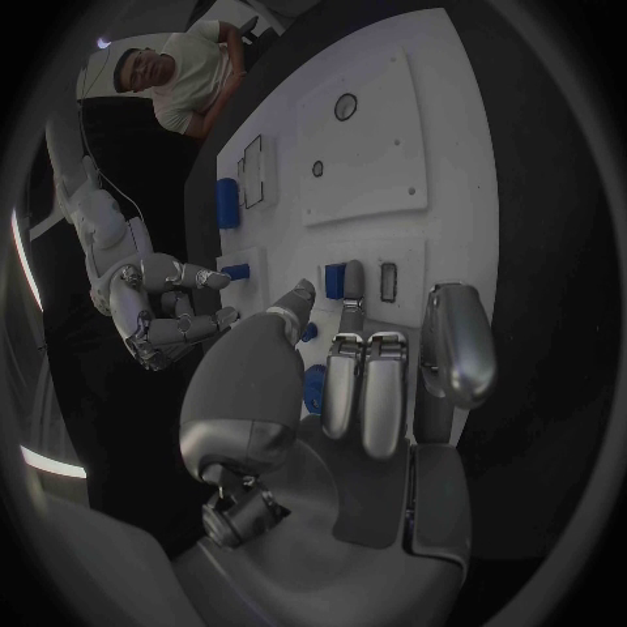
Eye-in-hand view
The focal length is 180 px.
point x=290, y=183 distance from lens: 0.16 metres.
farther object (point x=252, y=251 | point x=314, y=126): Point x=252, y=251.
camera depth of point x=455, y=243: 0.09 metres.
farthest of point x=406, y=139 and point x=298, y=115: Point x=298, y=115.
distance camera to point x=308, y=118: 0.13 metres.
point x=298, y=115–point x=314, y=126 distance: 0.03 metres.
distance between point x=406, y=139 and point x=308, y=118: 0.09 metres.
